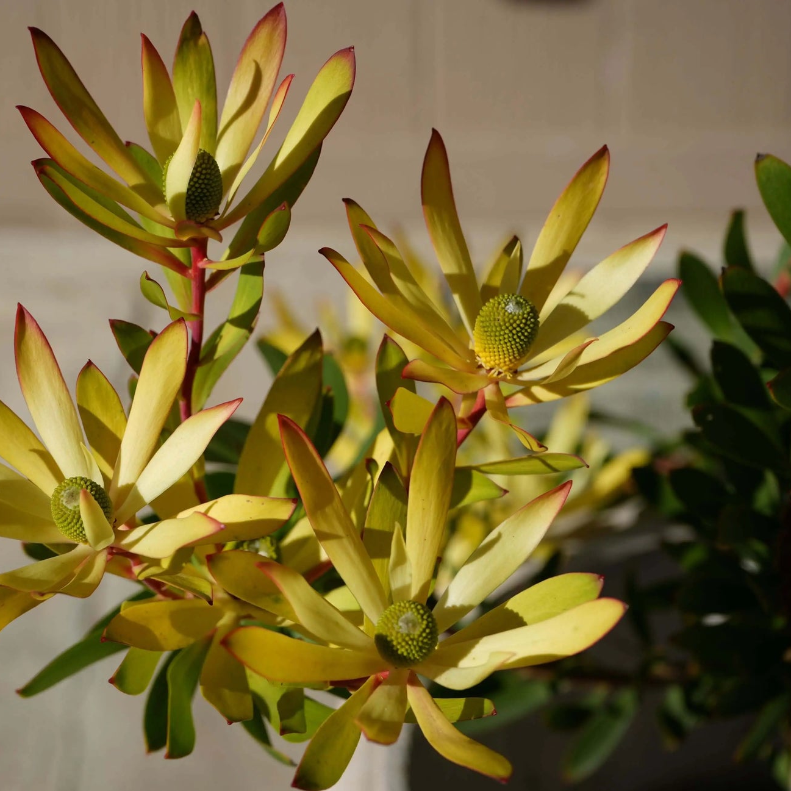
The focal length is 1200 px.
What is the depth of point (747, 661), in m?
0.46
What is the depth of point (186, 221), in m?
0.32
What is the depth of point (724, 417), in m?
0.41
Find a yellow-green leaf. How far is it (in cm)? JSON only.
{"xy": [304, 130], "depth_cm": 31.3}
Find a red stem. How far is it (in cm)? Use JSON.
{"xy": [194, 343], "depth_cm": 34.0}
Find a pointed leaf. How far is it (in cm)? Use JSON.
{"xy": [333, 520], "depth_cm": 29.5}
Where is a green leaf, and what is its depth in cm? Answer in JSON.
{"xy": [266, 428], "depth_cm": 34.3}
